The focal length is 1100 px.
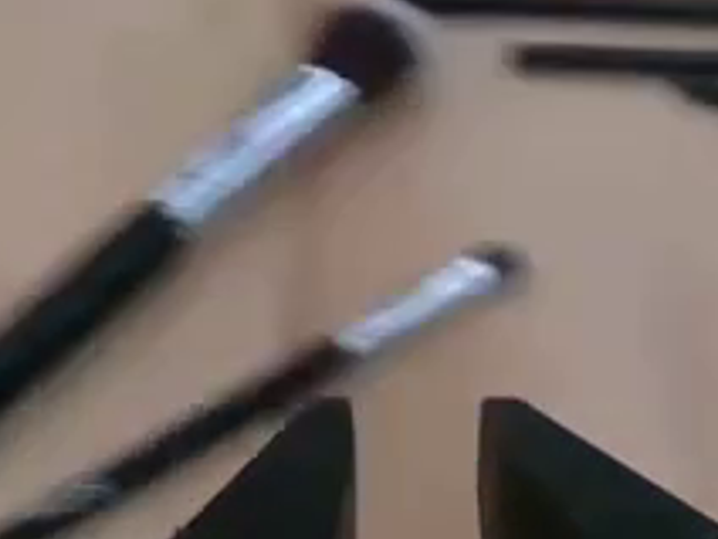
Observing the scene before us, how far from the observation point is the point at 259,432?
0.18m

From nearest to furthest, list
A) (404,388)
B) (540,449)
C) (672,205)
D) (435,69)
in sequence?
1. (540,449)
2. (404,388)
3. (672,205)
4. (435,69)

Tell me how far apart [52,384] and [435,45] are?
0.11m

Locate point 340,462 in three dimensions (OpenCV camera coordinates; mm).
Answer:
(-2, 16, 89)

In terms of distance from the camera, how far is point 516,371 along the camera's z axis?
0.612 ft

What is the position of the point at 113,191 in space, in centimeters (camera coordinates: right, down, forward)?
(-4.7, -1.5, 20.8)

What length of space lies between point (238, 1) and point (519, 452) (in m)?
0.17

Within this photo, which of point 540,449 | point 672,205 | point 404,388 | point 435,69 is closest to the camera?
point 540,449

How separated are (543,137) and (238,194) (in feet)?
0.20

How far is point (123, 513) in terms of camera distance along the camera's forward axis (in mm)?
168

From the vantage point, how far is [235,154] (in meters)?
0.20

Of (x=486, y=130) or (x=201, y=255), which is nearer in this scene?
(x=201, y=255)

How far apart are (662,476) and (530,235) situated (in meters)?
0.05

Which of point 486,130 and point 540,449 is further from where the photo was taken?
point 486,130

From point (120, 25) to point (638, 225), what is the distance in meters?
0.12

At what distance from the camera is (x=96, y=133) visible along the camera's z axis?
21.7 centimetres

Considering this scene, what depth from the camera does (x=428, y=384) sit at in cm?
18.4

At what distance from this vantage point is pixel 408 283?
19.7cm

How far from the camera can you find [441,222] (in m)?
0.20

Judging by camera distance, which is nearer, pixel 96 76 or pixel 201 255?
pixel 201 255

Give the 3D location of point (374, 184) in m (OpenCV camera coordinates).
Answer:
(0.003, -0.016, 0.210)

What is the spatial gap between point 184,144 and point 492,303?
6.9 centimetres

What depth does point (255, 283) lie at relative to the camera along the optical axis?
19.6 cm
